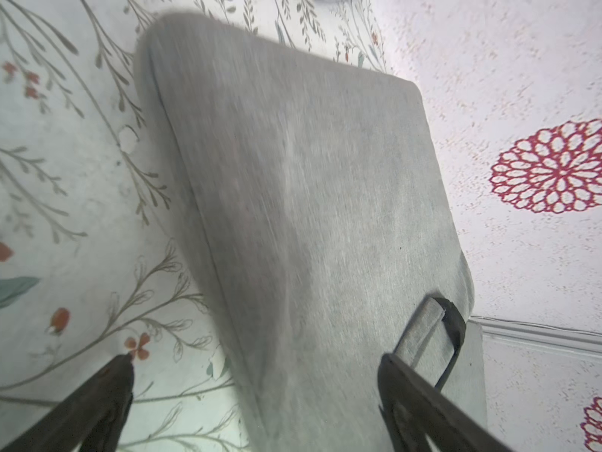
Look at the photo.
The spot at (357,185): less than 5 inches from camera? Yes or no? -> no
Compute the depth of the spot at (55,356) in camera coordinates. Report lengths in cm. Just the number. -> 8.1
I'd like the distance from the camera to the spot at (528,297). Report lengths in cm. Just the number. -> 68.5
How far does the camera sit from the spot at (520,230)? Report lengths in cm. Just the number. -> 56.1
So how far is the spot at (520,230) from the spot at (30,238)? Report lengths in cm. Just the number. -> 70.7
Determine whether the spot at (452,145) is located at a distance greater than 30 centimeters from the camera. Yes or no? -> yes
